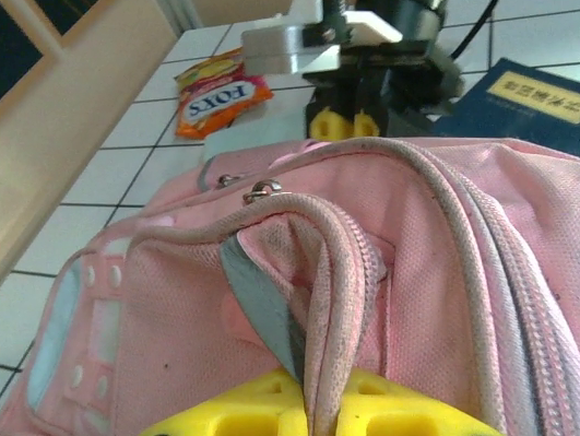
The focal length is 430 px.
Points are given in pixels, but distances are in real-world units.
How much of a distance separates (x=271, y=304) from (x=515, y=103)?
401 millimetres

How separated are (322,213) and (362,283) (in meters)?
0.017

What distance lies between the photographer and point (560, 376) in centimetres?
7.4

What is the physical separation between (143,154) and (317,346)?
1.767 ft

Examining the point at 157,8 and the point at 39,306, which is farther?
the point at 157,8

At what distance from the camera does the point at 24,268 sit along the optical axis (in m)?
0.497

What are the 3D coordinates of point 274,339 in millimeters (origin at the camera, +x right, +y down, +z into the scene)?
(-3, 25, 89)

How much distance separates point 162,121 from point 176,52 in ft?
0.618

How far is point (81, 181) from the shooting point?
57.4 cm

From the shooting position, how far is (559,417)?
0.071 meters

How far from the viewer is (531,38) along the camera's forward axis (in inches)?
18.84

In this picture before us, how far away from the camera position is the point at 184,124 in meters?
0.543

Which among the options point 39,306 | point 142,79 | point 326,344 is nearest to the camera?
point 326,344

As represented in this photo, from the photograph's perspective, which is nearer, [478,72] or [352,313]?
[352,313]

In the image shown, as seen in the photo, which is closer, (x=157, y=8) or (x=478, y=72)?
(x=478, y=72)

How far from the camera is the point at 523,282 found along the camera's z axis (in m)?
0.083

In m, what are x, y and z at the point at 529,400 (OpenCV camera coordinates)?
(0.042, 0.032, 0.073)

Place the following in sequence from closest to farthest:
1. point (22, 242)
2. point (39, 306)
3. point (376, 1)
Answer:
point (376, 1)
point (39, 306)
point (22, 242)

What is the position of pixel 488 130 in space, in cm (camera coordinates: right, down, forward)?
(18.5, -8.1, 39.7)

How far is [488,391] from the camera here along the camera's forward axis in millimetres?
75

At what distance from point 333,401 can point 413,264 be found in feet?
0.121

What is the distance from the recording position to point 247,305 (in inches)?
3.71

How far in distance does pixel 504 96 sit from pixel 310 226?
0.399 metres
